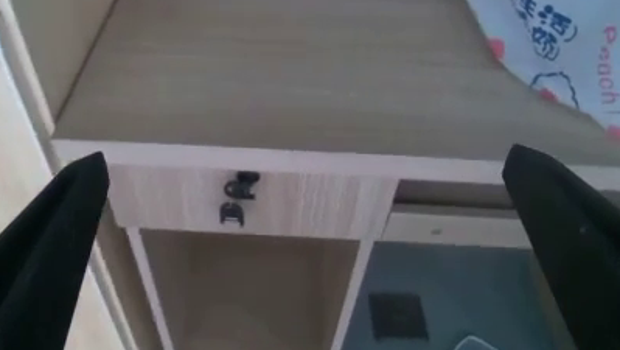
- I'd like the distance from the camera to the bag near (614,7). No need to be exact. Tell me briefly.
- The camera sees the bag near (614,7) at a depth of 42 centimeters.
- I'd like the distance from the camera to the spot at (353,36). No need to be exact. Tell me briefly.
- The camera sees the spot at (353,36) at a depth of 56 centimeters.
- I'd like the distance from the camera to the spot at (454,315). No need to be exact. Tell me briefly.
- The camera sees the spot at (454,315) at a depth of 111 centimeters.
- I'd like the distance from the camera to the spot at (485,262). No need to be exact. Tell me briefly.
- The camera sees the spot at (485,262) at a depth of 122 centimeters.
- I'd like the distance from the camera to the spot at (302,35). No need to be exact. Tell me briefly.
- The camera sees the spot at (302,35) at a depth of 56 centimeters.
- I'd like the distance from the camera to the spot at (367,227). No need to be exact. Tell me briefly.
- The camera sees the spot at (367,227) at a depth of 54 centimeters.
